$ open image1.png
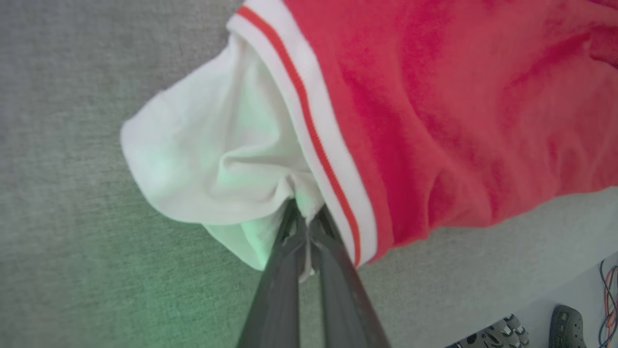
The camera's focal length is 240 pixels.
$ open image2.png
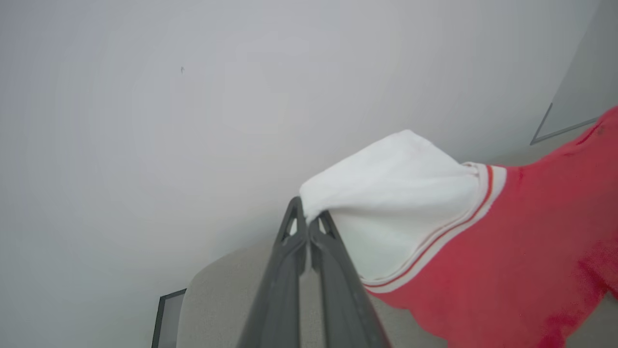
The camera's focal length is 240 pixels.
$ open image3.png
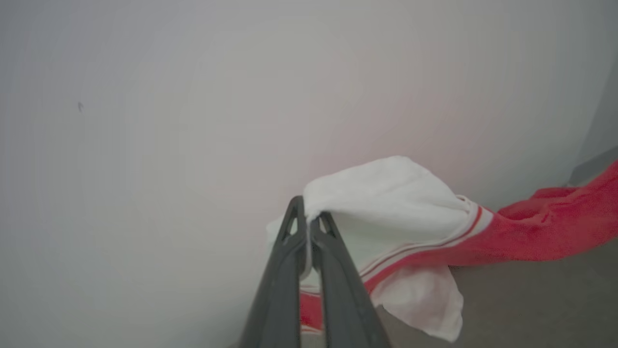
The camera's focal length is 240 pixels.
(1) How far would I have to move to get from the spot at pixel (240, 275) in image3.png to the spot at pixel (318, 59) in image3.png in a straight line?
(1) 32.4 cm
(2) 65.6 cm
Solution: 1
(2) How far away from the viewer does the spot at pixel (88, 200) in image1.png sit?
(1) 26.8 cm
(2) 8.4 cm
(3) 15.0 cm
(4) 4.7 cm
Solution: 2
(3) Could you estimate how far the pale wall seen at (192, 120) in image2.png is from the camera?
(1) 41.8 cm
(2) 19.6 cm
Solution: 1
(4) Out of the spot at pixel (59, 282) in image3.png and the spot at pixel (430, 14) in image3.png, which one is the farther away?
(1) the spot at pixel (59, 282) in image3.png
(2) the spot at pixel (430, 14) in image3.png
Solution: 1
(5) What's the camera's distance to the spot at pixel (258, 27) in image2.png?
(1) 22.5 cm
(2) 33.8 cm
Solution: 2
